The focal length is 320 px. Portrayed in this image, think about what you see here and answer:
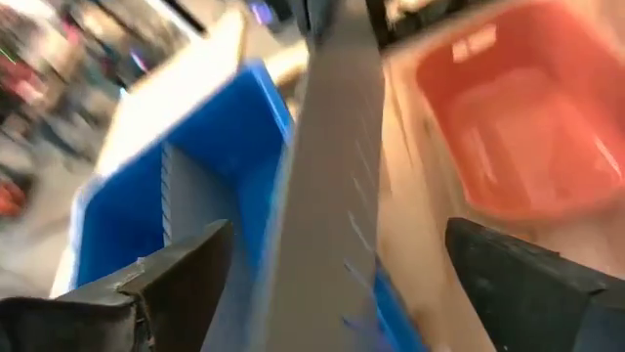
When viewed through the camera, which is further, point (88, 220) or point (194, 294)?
point (88, 220)

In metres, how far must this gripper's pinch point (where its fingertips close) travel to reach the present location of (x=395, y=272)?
0.396

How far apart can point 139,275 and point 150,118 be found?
1.285m

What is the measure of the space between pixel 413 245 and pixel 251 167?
36.2 centimetres

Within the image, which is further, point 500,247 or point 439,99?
point 439,99

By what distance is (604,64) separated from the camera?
1.306ft

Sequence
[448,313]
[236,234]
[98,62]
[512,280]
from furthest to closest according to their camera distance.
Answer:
[98,62] > [236,234] > [448,313] > [512,280]

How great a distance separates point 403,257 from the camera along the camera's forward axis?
0.473 metres

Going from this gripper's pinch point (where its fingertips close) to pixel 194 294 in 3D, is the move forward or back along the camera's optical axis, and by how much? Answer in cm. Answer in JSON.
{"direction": "back", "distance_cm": 3.0}

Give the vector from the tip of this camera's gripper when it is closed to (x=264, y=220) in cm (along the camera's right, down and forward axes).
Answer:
(-10.7, 6.1, 49.9)

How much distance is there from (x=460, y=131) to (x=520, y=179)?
0.119 meters

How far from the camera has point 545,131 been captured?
0.437 metres

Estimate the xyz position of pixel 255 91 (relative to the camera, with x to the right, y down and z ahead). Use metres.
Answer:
(-0.099, -0.146, 0.528)

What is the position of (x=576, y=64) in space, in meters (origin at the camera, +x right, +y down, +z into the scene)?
(0.359, -0.157, 0.428)

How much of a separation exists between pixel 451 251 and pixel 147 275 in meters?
0.091

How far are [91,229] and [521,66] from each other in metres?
0.755

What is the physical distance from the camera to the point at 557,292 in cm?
6.5

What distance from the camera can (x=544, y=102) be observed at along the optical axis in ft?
1.490

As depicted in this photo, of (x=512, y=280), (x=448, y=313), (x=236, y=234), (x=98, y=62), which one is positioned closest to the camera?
(x=512, y=280)

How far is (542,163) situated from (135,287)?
1.641ft

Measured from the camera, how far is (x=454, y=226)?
0.341 ft

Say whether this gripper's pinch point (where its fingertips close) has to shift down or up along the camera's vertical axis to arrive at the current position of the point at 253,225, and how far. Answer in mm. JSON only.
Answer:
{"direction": "down", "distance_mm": 71}

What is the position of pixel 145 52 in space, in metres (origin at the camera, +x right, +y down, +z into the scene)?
(-1.680, -1.251, 3.101)

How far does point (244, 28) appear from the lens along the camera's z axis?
107.0 cm

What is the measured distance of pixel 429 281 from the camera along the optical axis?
44.0 cm

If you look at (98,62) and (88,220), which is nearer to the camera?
(88,220)

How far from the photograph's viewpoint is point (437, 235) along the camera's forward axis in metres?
0.461
